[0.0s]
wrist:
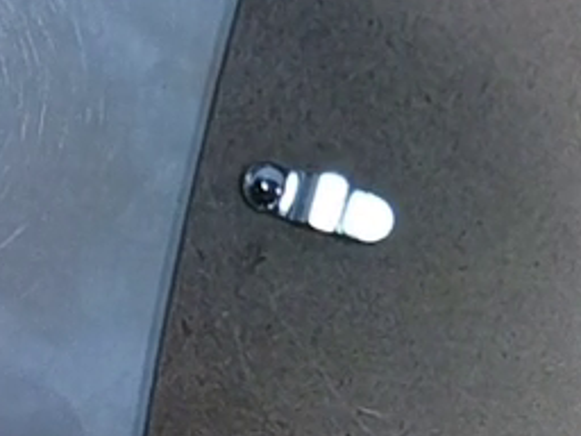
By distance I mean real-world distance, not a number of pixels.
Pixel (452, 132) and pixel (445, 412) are 5 cm apart.
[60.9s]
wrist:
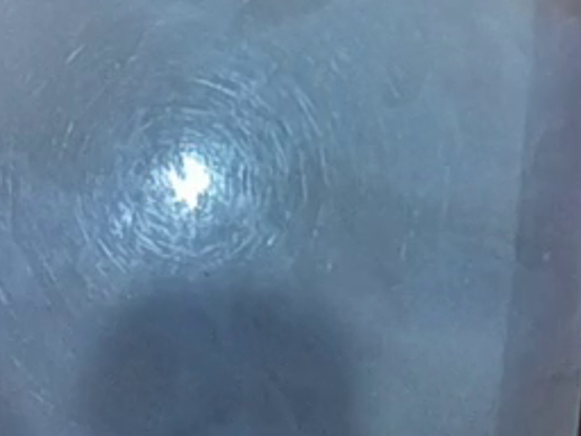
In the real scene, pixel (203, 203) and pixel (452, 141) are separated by 4 cm, point to point.
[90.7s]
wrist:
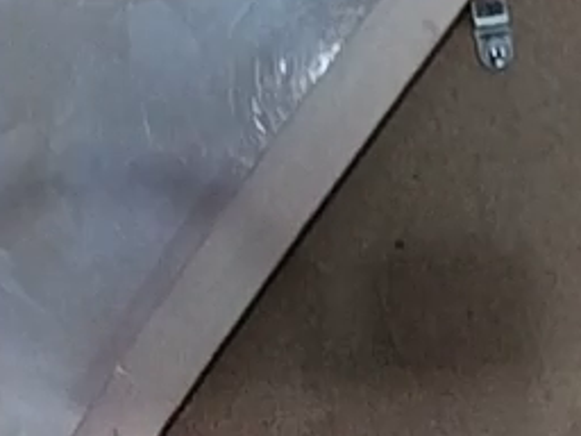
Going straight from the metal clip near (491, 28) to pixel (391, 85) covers 3 cm.
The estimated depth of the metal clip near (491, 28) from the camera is 17 cm.
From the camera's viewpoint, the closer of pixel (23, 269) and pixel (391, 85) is pixel (391, 85).
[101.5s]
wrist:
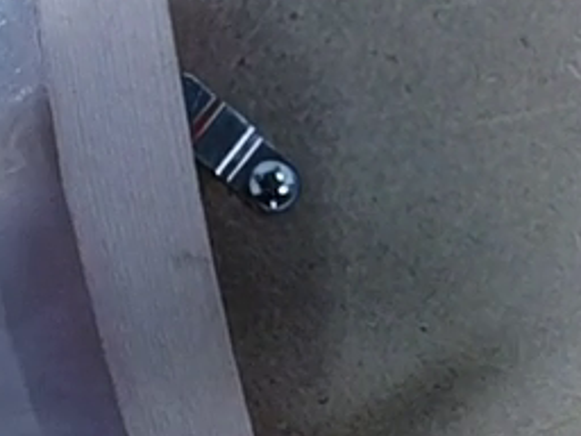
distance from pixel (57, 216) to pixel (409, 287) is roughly 5 cm
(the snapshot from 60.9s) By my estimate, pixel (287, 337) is 12 cm from the camera.
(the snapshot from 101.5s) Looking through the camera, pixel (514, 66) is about 12 cm away.
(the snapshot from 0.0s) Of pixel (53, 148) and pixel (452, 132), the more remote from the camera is pixel (452, 132).
